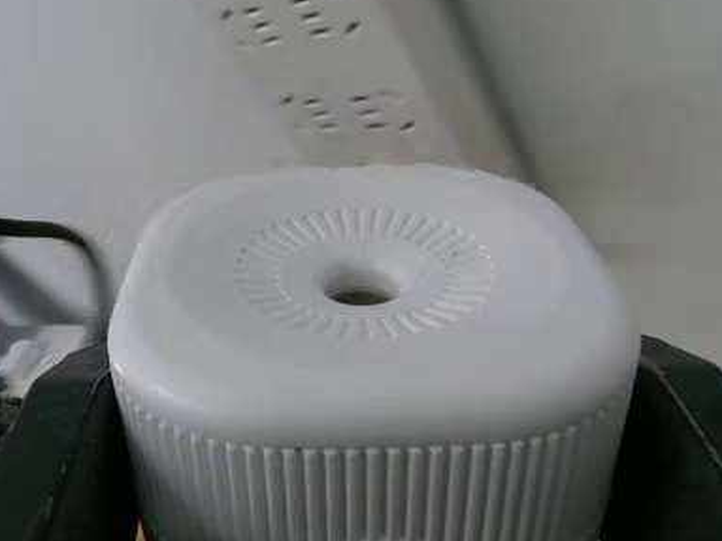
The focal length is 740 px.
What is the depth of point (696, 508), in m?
0.068
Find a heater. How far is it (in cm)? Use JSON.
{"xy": [368, 387], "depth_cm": 6.6}
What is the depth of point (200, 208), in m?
0.100
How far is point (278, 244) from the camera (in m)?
0.093
